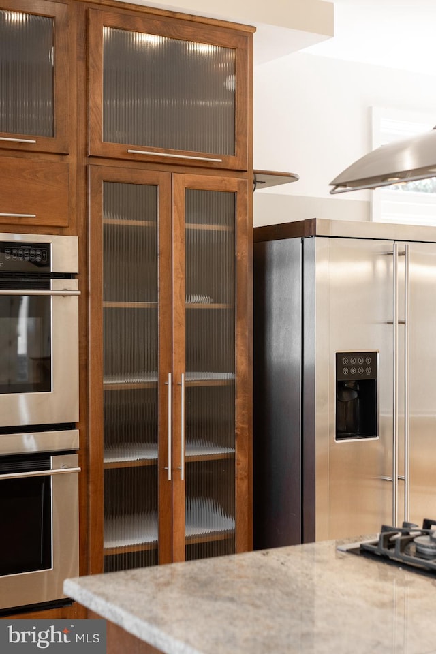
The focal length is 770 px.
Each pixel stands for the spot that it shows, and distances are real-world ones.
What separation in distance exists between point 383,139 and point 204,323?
1826mm

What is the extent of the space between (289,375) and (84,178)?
112 centimetres

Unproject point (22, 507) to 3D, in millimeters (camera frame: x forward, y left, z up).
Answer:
(2656, 676, -624)

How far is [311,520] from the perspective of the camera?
298 centimetres

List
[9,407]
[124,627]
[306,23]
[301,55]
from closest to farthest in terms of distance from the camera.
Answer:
[124,627]
[9,407]
[306,23]
[301,55]

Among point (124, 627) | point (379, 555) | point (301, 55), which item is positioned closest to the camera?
point (124, 627)

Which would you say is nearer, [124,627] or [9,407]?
[124,627]

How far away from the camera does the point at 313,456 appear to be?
2.98 m

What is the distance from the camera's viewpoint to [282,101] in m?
3.85

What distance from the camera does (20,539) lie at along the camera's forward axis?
8.68 feet

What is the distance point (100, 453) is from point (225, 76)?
1531 mm

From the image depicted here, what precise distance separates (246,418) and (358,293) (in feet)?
2.21

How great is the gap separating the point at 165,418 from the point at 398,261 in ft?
3.78

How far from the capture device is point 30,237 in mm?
2633

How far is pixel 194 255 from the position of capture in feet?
9.71

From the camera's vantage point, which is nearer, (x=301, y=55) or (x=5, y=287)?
(x=5, y=287)

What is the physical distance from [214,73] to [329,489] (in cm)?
169

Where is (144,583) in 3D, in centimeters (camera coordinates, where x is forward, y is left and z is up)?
(149, 14, -50)

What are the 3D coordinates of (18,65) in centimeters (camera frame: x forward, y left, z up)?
(262, 68, 89)

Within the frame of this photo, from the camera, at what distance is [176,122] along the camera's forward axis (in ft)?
9.55

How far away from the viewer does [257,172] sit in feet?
11.1

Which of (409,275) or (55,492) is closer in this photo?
(55,492)

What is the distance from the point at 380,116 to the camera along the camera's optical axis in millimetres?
4129
